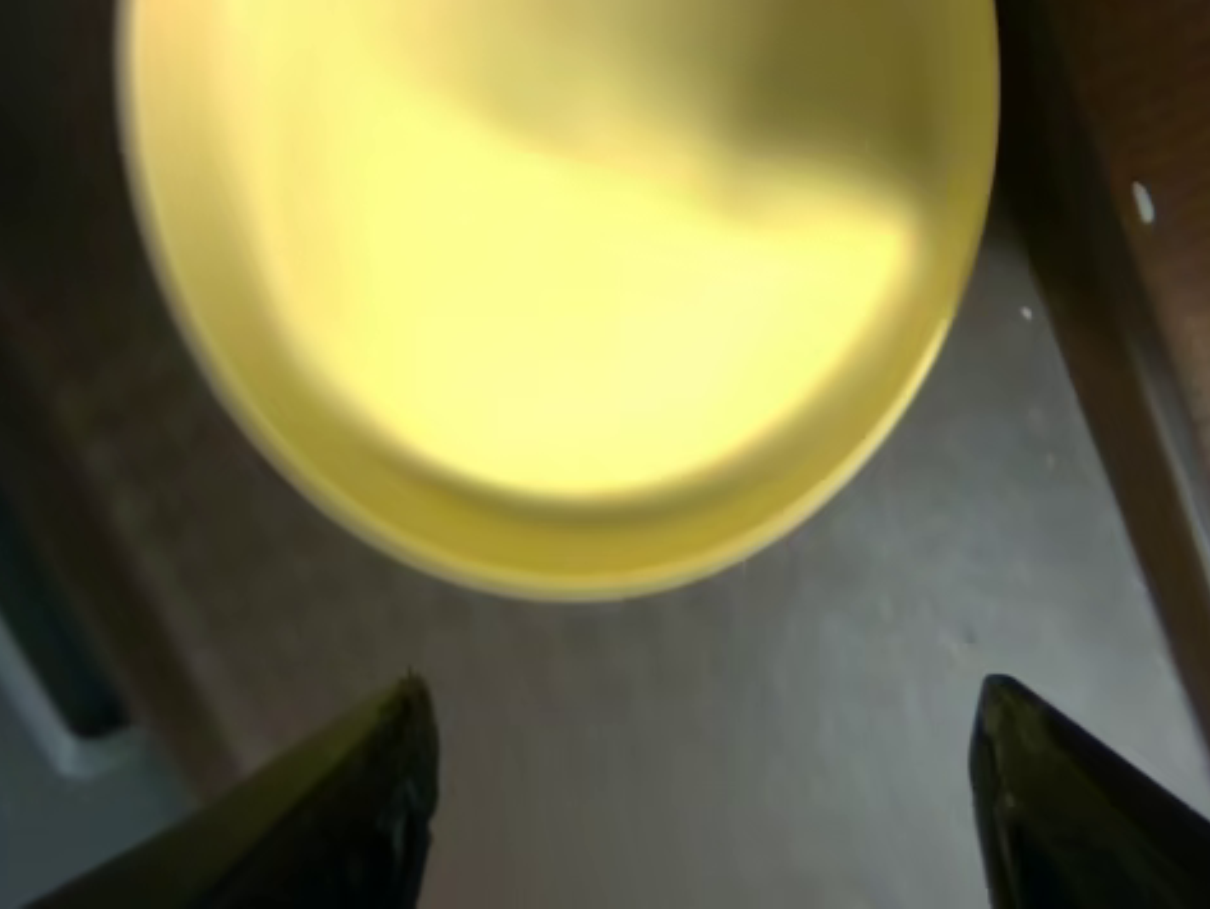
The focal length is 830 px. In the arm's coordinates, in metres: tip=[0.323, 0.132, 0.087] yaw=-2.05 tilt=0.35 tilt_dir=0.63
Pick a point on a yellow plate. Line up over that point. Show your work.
Yellow plate: at (562, 223)
Where the gripper would land: (829, 499)
Error right in the image ≈ -0.059 m
Error up in the image ≈ 0.056 m
Image right, in the arm's axes = (cos(yaw), sin(yaw)) = (cos(-2.05), sin(-2.05)) = (-0.461, -0.887)
Image up, in the arm's axes = (-sin(yaw), cos(yaw)) = (0.887, -0.461)
Move = error right × image right + error up × image up = -0.059 × (-0.461, -0.887) + 0.056 × (0.887, -0.461) = (0.077, 0.027) m
New position = tip + move = (0.323, 0.132) + (0.077, 0.027) = (0.400, 0.159) m
Distance to move = √(0.077² + 0.027²) = 0.082 m
Lined up before moving (within 0.02 m)? 0.082 ≥ 0.02, so no
